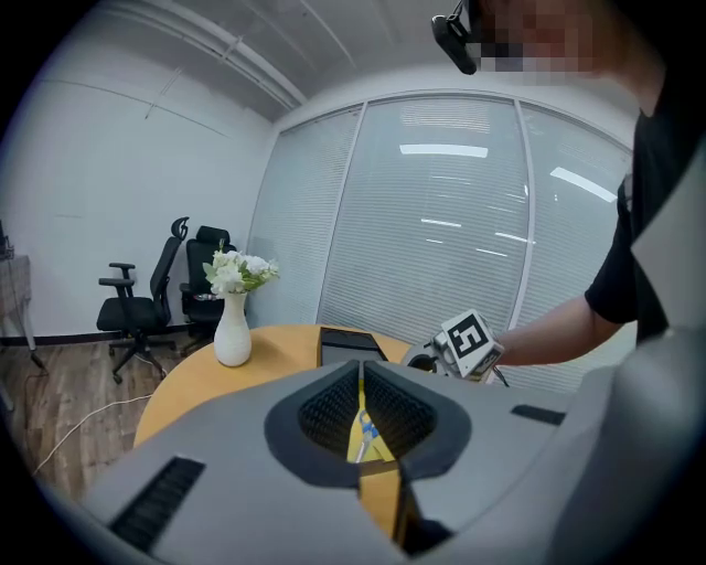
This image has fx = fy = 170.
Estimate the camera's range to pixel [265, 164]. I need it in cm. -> 149.8
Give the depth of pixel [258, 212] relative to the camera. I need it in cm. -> 148.6
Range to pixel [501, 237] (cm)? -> 64.0
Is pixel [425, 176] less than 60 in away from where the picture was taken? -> yes
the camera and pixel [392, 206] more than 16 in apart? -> yes
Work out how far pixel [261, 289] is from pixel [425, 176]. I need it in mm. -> 1562
